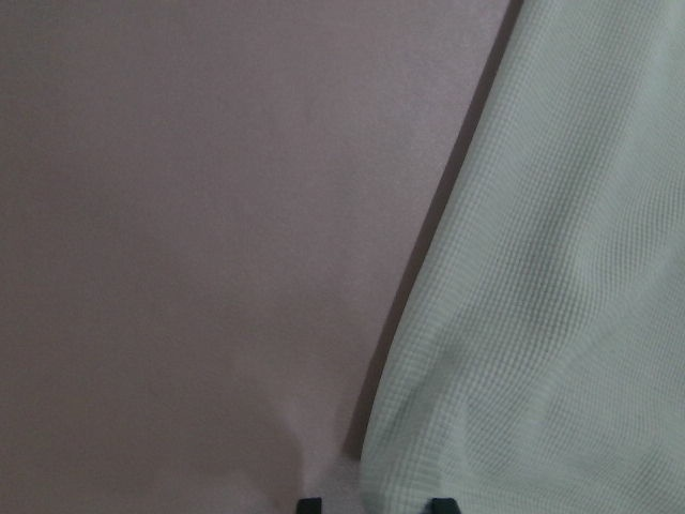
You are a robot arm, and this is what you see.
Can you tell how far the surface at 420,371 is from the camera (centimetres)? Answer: 16.6
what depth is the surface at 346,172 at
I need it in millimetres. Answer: 169
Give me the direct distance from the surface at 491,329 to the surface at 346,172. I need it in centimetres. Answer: 7.4
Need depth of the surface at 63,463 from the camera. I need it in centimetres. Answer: 13.8
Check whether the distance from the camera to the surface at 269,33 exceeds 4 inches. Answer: Yes
